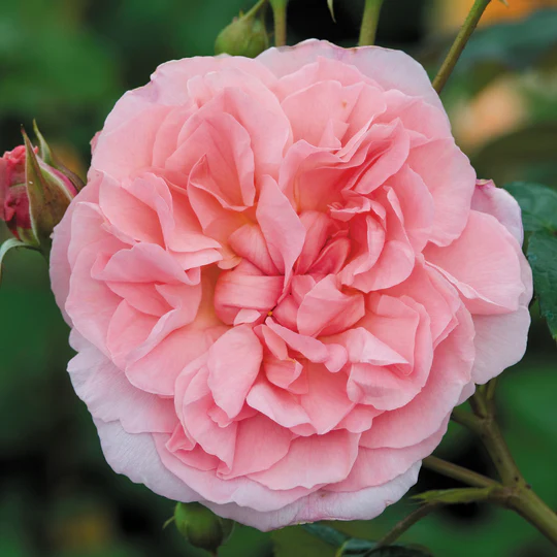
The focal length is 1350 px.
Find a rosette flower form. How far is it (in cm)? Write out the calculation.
Location: (286, 284)
Edges: (224, 515), (348, 53)
Size in pixels = sqrt((348 - 224)**2 + (515 - 53)**2) = 478 px
Real size ~ 9.4 cm
Depth = focal length * real size / size in pixels = 1350 * 9.4 / 478 = 26.5 cm
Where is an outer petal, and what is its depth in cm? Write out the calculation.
Location: (325, 505)
Edges: (209, 508), (414, 483)
Size in pixels = sqrt((414 - 209)**2 + (508 - 483)**2) = 207 px
Real size ~ 3.9 cm
Depth = focal length * real size / size in pixels = 1350 * 3.9 / 207 = 25.4 cm
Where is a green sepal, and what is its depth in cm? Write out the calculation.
Location: (43, 197)
Edges: (24, 130), (48, 251)
Size in pixels = sqrt((48 - 24)**2 + (251 - 130)**2) = 123 px
Real size ~ 2.6 cm
Depth = focal length * real size / size in pixels = 1350 * 2.6 / 123 = 28.5 cm
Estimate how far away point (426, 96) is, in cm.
26.8
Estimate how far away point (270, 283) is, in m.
0.272
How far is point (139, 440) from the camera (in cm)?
26.4
